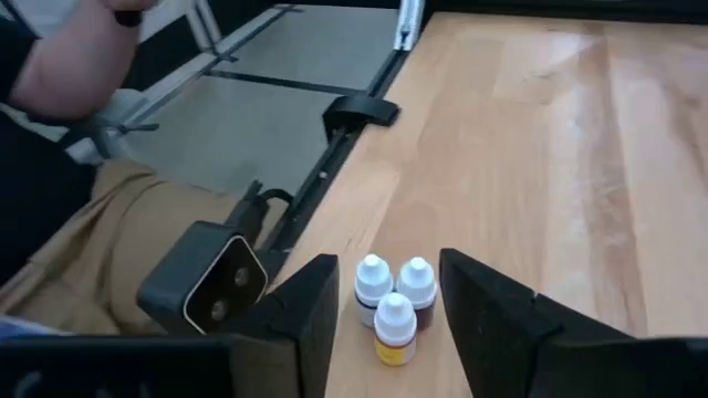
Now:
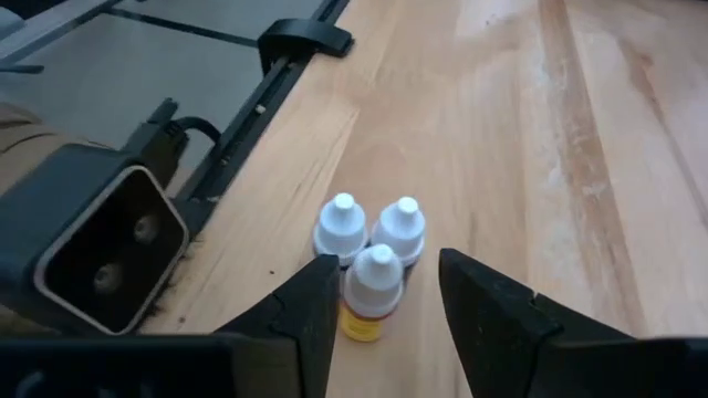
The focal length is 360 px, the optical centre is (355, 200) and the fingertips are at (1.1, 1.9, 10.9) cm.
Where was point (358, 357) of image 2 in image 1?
[388, 379]
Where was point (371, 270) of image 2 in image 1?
[391, 310]
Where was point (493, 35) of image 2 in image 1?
[529, 92]
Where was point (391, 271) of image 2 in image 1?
[405, 310]
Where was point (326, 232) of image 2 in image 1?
[361, 281]
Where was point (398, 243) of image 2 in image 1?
[413, 291]
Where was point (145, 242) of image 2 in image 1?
[241, 285]
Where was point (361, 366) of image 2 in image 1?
[389, 385]
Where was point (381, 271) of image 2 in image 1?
[398, 310]
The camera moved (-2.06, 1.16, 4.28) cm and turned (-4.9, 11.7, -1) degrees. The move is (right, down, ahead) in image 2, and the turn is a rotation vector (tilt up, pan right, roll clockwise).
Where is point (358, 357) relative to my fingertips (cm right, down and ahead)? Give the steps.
Match in image 1: (388, 379)
Lens distortion: small
With the camera's turn undone = (388, 379) rotated by (4.9, -11.7, 1) degrees = (312, 342)
Shift in x = 312 − 358 = -46 px
Pixels from centre = 312 − 355 = -43 px
Depth = (focal length × move right − pixels from centre × move ahead) ÷ shift = (360 × (-2.06) − (-43) × 4.28) ÷ (-46) = (-741.6 − (-184.04)) ÷ (-46) = -557.56 ÷ (-46) = 12.1 cm
Right of the camera = (x − centre x) × depth ÷ focal length = (358 − 355) × 12.1 ÷ 360 = 0.1 cm
Down from the camera = (y − centre y) × depth ÷ focal length = (357 − 200) × 12.1 ÷ 360 = 5.3 cm
From the fingertips = (right, down, depth) − fingertips = (0.1, 5.3, 12.1) − (1.1, 1.9, 10.9) = (-1.0, 3.4, 1.2) cm
Would the fingertips close on that exact spot? no
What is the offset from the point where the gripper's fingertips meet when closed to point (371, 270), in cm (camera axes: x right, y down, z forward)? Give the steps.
Match in image 1: (391, 310)
Lens distortion: small
With the camera's turn undone = (391, 310) rotated by (4.9, -11.7, 1) degrees = (316, 277)
Shift in x = 316 − 371 = -55 px
Pixels from centre = 316 − 355 = -39 px
Depth = (focal length × move right − pixels from centre × move ahead) ÷ shift = (360 × (-2.06) − (-39) × 4.28) ÷ (-55) = (-741.6 − (-166.92)) ÷ (-55) = -574.68 ÷ (-55) = 10.4 cm
Right of the camera = (x − centre x) × depth ÷ focal length = (371 − 355) × 10.4 ÷ 360 = 0.5 cm
Down from the camera = (y − centre y) × depth ÷ focal length = (270 − 200) × 10.4 ÷ 360 = 2.0 cm
From the fingertips = (right, down, depth) − fingertips = (0.5, 2.0, 10.4) − (1.1, 1.9, 10.9) = (-0.6, 0.1, -0.5) cm
Would the fingertips close on that exact spot? yes
